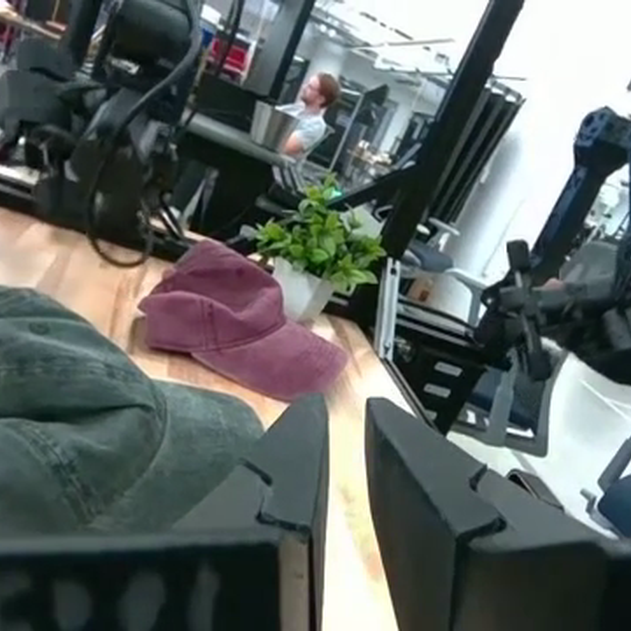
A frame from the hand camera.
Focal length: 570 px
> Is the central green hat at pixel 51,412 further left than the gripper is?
Yes.
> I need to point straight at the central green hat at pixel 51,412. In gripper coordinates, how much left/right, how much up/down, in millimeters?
Left by 151 millimeters / down by 102 millimeters.
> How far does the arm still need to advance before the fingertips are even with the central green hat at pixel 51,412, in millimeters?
185 millimeters.
